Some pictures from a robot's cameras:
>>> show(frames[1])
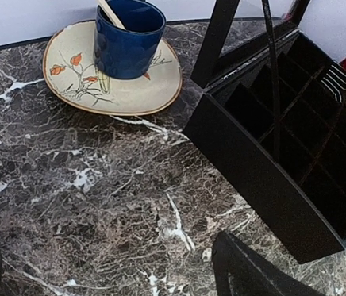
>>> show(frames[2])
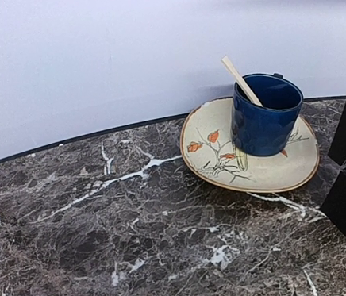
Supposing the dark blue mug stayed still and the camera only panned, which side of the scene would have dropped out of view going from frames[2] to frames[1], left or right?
Left
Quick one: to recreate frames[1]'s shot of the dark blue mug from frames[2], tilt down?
Yes
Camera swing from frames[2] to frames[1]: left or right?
Right
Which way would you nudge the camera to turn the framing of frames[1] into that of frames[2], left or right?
Left
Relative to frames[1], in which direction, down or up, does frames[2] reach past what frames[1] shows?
Up
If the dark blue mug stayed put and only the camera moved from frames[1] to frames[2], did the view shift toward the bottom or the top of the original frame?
The top
